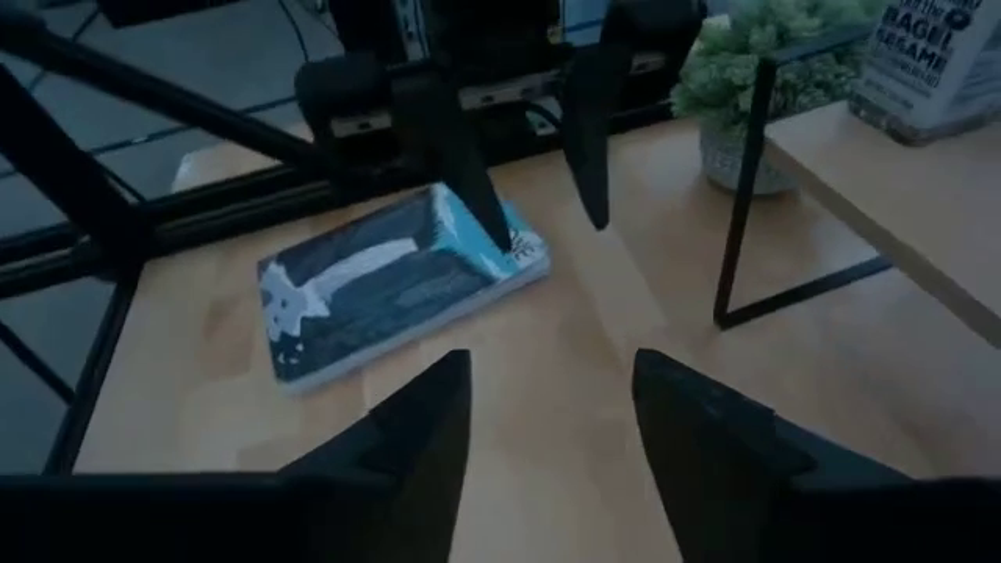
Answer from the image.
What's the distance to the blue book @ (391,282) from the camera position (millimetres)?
399mm.
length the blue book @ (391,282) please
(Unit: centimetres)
21.6cm.
